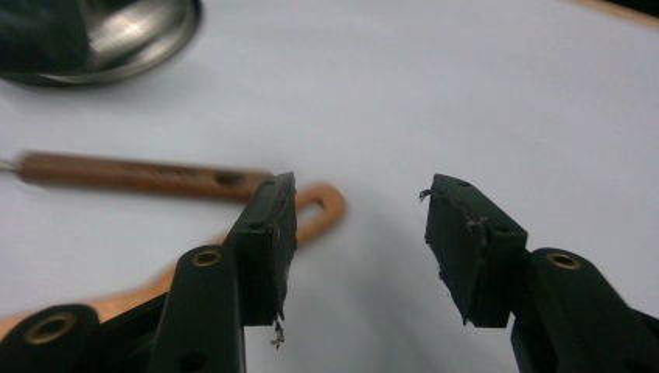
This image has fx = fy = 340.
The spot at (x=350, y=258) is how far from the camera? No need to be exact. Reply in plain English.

Measured from the camera, the spot at (x=350, y=258) is 0.16 m away.

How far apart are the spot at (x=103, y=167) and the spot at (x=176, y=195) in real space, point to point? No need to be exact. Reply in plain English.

The distance from the spot at (x=103, y=167) to the spot at (x=176, y=195) is 0.04 m.

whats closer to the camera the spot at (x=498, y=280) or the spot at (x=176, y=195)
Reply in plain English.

Between the spot at (x=498, y=280) and the spot at (x=176, y=195), the lens is nearest to the spot at (x=498, y=280).

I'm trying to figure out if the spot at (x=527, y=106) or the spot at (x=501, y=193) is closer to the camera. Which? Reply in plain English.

Between the spot at (x=527, y=106) and the spot at (x=501, y=193), the one that comes first in depth is the spot at (x=501, y=193).

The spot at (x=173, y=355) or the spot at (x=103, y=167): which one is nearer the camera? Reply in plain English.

The spot at (x=173, y=355) and the spot at (x=103, y=167) differ in depth, and the closer of them is the spot at (x=173, y=355).

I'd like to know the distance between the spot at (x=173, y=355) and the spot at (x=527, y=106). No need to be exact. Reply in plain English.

Measured in 3D, the distance from the spot at (x=173, y=355) to the spot at (x=527, y=106) is 0.24 m.

